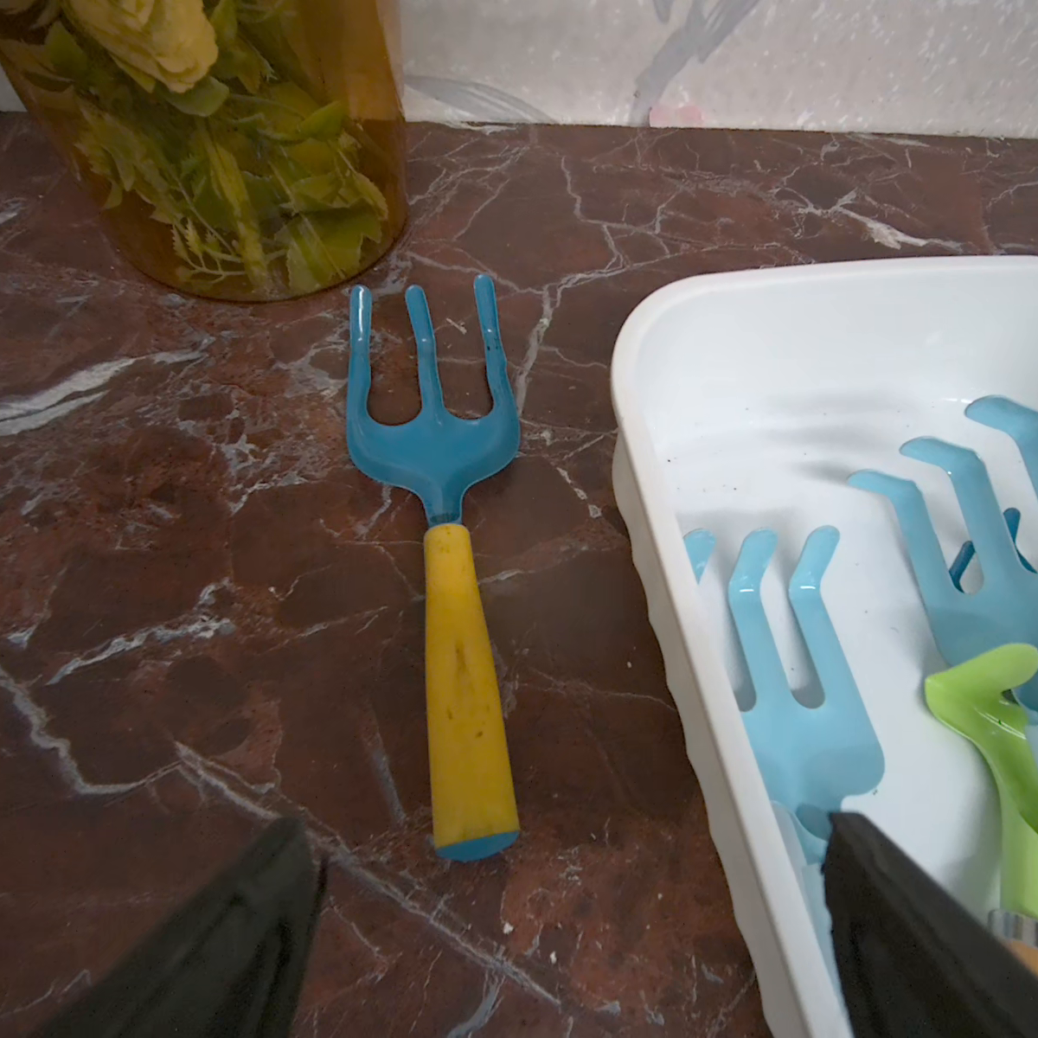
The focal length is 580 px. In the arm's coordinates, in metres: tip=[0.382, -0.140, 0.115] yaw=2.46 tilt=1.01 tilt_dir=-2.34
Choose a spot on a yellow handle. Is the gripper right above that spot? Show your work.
Yellow handle: pixel (469, 693)
Going straight down, the gripper lands at: (521, 864)
Error right in the image ~ -0.020 m
Error up in the image ~ 0.043 m
Image right, in the arm's axes = (cos(yaw), sin(yaw)) = (cos(2.46), sin(2.46)) = (-0.777, 0.630)
Image up, in the arm's axes = (-sin(yaw), cos(yaw)) = (-0.630, -0.777)
Move = error right * image right + error up * image up = -0.020 * (-0.777, 0.630) + 0.043 * (-0.630, -0.777) = (-0.012, -0.046) m
Goal = tip + move = (0.382, -0.140) + (-0.012, -0.046) = (0.370, -0.186) m
Distance to move = sqrt((-0.012)**2 + (-0.046)**2) = 0.048 m
Lined up (within 0.02 m)? 0.048 >= 0.02, so no
